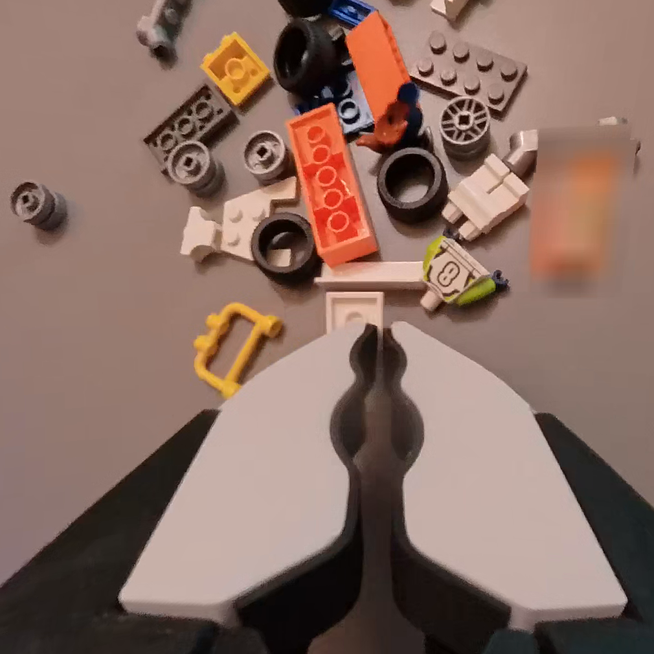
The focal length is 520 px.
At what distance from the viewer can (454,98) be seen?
16.2cm

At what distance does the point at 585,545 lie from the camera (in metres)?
0.065

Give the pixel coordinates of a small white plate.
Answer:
(353,313)

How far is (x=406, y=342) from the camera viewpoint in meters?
0.115

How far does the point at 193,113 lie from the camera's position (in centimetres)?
18.8

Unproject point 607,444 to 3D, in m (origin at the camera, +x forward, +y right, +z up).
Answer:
(0.131, 0.076, -0.032)

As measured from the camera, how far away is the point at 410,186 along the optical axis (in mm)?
163

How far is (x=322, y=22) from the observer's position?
0.184 meters

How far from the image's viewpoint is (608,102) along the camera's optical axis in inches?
5.84

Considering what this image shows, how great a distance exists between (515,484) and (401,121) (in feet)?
0.392

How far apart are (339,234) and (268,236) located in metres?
0.024

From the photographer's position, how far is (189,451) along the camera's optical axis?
0.087 meters

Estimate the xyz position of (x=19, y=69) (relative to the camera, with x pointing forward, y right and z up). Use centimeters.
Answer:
(22.2, -11.4, 9.6)
